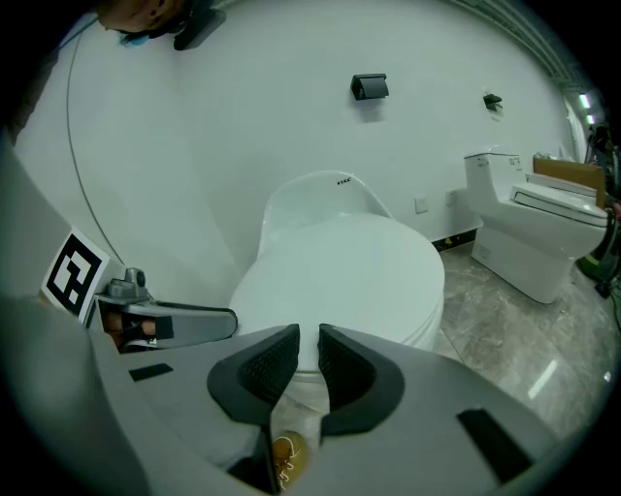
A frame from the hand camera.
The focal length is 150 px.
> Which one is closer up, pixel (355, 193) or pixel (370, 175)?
pixel (355, 193)
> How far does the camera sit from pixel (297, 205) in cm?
51.5 centimeters
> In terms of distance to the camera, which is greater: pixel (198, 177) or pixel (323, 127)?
pixel (198, 177)
